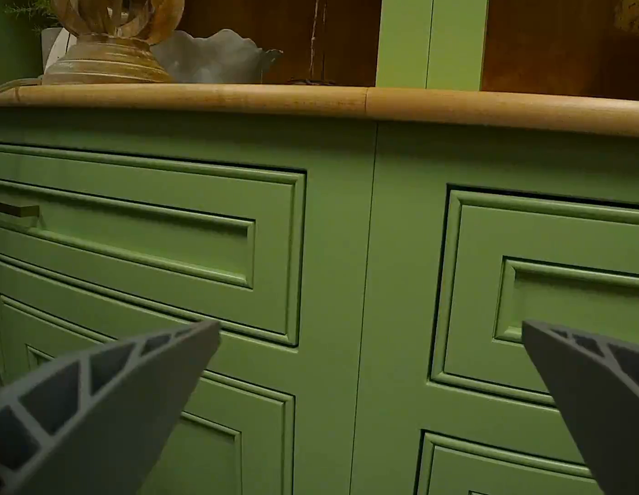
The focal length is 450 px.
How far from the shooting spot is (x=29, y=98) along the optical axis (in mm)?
405

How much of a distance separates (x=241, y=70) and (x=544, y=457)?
55.5 centimetres

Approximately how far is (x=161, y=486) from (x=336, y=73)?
62.9cm

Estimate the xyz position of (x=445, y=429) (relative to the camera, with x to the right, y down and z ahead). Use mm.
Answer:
(88, 132, 313)

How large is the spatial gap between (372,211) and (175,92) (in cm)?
17.3

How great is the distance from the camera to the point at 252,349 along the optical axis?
1.219 ft

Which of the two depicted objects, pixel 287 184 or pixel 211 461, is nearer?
pixel 287 184

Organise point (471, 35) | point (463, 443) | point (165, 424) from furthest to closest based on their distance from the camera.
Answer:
point (471, 35), point (463, 443), point (165, 424)

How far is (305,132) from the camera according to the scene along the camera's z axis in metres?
0.314

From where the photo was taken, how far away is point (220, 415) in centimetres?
40.0

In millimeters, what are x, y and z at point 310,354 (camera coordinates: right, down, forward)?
(-8, 83, 348)

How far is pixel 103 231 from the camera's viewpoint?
0.429 metres

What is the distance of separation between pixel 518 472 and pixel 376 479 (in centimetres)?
10.9

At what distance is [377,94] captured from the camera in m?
0.265

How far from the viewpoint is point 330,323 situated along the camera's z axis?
33.5 centimetres

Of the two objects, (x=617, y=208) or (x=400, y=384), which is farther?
(x=400, y=384)

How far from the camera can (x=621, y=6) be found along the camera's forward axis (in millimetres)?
418

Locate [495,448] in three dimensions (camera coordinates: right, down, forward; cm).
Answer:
(12.1, 14.3, 29.9)

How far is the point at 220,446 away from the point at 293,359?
0.131 m

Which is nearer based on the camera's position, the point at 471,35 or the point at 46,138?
the point at 471,35

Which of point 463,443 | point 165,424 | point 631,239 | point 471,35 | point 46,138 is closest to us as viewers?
point 165,424

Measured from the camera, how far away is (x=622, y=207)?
23.8 centimetres
